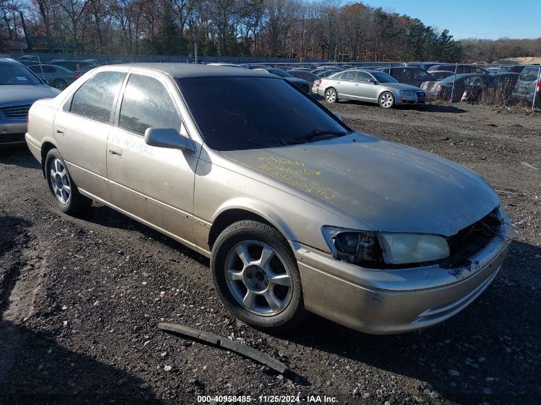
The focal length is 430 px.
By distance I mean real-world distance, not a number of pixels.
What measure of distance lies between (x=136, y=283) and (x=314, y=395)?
6.01ft

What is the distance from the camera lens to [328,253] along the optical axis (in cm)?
244

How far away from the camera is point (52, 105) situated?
16.0 ft

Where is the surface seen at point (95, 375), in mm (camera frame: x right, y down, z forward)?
(-1025, 1014, 2500)

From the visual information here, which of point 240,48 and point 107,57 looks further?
point 240,48

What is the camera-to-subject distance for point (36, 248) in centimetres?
415

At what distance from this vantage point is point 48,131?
4.83m

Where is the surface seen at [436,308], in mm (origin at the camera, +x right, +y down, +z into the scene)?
(964, 612, 2477)

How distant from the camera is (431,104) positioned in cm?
1872

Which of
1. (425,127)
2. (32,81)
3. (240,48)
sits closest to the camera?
(32,81)

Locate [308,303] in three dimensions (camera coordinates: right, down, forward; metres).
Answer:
(0.23, 0.61, 2.60)

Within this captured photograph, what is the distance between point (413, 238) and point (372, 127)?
10.1m

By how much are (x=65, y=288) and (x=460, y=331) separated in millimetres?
3025

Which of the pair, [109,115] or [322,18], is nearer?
[109,115]

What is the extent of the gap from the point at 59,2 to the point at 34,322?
63448 mm

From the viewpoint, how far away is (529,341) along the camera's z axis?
2.91 m

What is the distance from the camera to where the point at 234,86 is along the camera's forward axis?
12.6 ft

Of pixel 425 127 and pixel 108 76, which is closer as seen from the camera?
pixel 108 76

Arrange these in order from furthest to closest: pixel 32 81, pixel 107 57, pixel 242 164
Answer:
pixel 107 57, pixel 32 81, pixel 242 164

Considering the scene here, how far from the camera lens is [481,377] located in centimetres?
256

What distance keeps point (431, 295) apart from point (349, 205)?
2.21 ft

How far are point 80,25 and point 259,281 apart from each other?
6597 cm

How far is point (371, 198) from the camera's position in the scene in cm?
262
